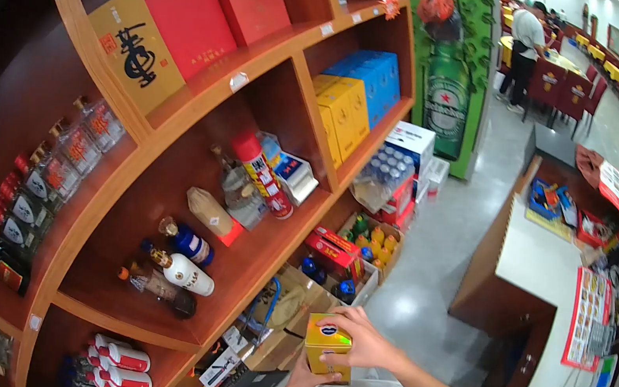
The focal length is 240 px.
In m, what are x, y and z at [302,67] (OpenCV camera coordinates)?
(-0.016, -0.262, 0.459)

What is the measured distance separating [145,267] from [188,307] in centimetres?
17.2

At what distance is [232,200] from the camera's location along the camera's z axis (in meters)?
0.71

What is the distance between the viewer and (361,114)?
81.6 cm

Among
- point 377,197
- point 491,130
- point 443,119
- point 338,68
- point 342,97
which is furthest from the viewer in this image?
point 491,130

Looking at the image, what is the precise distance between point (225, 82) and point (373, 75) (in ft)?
2.06

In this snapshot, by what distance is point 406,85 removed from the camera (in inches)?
37.71

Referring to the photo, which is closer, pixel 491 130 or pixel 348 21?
pixel 348 21

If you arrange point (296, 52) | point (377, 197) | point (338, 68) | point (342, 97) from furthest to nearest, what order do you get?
point (377, 197) → point (338, 68) → point (342, 97) → point (296, 52)

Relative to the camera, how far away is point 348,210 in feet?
5.26

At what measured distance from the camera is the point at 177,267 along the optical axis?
0.53 m

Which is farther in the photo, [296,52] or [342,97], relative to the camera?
[342,97]

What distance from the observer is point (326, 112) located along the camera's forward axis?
0.67 m

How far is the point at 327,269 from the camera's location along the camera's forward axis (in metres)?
1.37

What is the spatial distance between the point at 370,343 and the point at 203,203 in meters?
0.53

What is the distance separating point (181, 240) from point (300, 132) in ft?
1.44

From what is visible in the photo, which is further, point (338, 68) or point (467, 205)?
point (467, 205)

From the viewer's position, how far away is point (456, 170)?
1.72 m

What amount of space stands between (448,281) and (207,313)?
150.1cm

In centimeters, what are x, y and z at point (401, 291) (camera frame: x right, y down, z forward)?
(66.0, 70.8, 156.3)

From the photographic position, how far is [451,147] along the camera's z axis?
1614 mm

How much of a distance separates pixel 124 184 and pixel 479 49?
5.316 feet

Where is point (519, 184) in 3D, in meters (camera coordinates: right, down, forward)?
(0.945, -0.052, 0.787)
